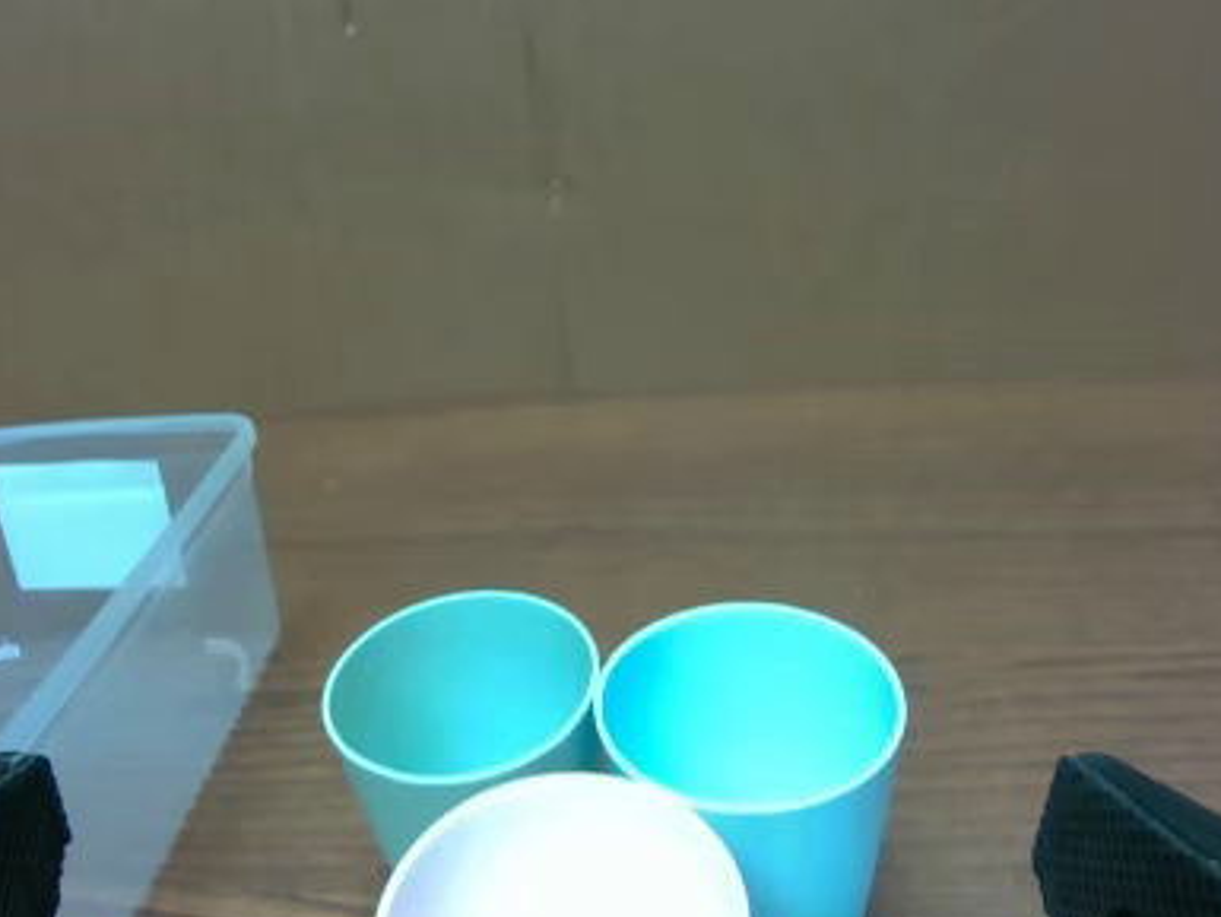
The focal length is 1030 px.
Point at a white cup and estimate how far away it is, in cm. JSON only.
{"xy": [562, 902], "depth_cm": 22.3}
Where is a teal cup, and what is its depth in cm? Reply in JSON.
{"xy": [753, 712], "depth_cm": 29.6}
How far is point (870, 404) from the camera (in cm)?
58.5
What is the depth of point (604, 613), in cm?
44.1
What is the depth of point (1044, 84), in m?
0.514
